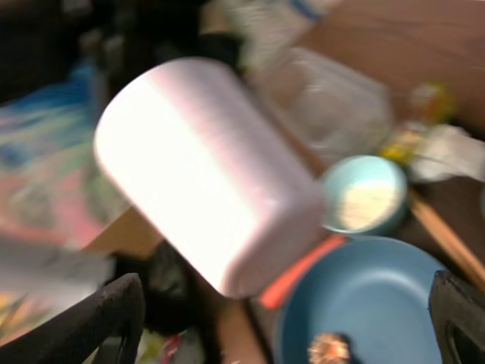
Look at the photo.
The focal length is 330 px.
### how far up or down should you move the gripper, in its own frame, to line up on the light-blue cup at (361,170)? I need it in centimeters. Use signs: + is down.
11.2

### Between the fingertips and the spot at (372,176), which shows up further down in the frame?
the fingertips

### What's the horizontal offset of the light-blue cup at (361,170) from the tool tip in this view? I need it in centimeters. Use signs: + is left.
-10.4

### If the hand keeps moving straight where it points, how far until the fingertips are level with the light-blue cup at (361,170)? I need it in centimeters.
36.5

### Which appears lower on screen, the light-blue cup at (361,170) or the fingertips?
the fingertips

